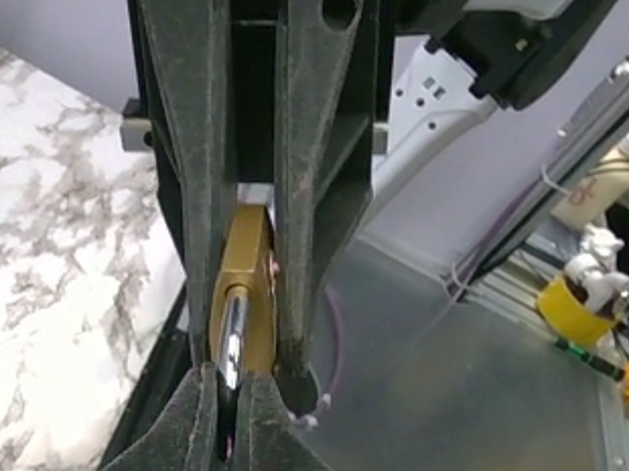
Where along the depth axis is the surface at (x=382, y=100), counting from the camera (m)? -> The distance from the camera to the surface at (x=382, y=100) is 0.232 metres.
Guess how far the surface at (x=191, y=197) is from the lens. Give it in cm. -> From where the picture was taken, the surface at (x=191, y=197) is about 17.7 centimetres away.
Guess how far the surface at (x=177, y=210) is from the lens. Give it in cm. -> The depth of the surface at (x=177, y=210) is 22.6 centimetres.
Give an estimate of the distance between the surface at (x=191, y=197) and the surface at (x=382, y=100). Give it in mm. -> Measured in 3D, the distance from the surface at (x=191, y=197) to the surface at (x=382, y=100) is 78 millimetres.
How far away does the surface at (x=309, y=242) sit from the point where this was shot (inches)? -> From the lens, the surface at (x=309, y=242) is about 7.0 inches away.
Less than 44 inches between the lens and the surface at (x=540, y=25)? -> yes
